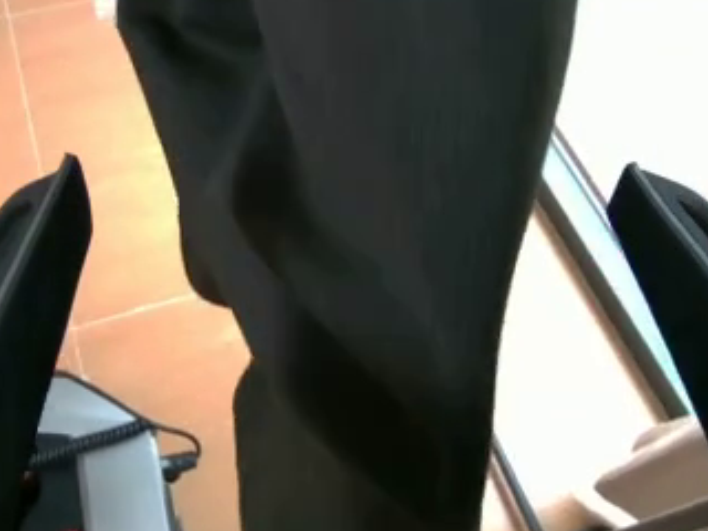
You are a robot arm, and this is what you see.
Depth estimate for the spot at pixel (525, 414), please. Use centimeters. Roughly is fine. Somewhere near 135 cm.
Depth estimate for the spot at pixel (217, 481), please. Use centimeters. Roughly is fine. Maybe 121 cm.
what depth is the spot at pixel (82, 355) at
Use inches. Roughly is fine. It's roughly 50 in from the lens.
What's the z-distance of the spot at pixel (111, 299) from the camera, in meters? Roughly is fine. Around 1.34 m.
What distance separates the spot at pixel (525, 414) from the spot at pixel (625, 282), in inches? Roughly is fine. Around 14 in, point to point.
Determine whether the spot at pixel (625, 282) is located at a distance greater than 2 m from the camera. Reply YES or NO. NO
